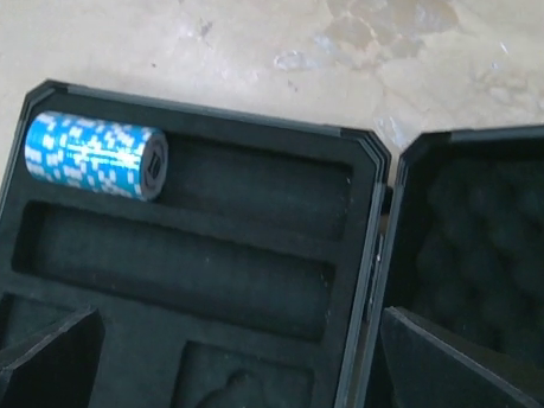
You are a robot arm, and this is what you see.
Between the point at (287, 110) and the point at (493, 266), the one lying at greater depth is the point at (287, 110).
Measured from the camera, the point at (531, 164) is 22 centimeters away.
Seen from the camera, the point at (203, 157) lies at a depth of 29 centimeters.
